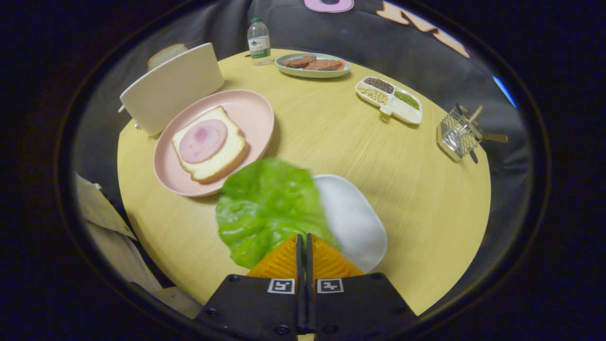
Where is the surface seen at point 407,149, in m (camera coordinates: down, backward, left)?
(-0.053, -0.227, -0.177)

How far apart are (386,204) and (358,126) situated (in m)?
0.153

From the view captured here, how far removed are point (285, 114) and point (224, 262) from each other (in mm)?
273

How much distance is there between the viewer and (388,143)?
0.230 meters

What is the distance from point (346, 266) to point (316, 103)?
288 millimetres

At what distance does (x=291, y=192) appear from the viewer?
0.162m

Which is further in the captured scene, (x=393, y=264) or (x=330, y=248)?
(x=393, y=264)

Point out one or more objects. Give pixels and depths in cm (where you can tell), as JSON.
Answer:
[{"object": "pink plate", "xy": [253, 111], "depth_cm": 22.0}, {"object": "water bottle", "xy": [259, 41]}, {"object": "round wooden table", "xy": [341, 137], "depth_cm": 23.0}, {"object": "cream toaster", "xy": [172, 87]}, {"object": "white tray", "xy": [354, 218], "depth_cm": 16.9}, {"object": "bread slice", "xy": [167, 53]}]

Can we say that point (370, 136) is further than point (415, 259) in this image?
Yes

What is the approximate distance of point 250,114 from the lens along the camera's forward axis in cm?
22.1

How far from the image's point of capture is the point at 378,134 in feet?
0.776

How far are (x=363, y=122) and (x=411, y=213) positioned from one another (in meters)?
0.189

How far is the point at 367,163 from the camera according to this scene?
0.698 feet

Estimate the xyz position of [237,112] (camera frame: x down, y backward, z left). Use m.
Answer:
(-0.123, -0.223, 0.117)

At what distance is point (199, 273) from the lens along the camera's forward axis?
0.130m

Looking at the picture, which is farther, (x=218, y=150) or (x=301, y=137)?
(x=301, y=137)

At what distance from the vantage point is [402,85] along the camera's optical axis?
33.4 cm

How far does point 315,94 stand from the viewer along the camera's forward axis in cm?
27.2
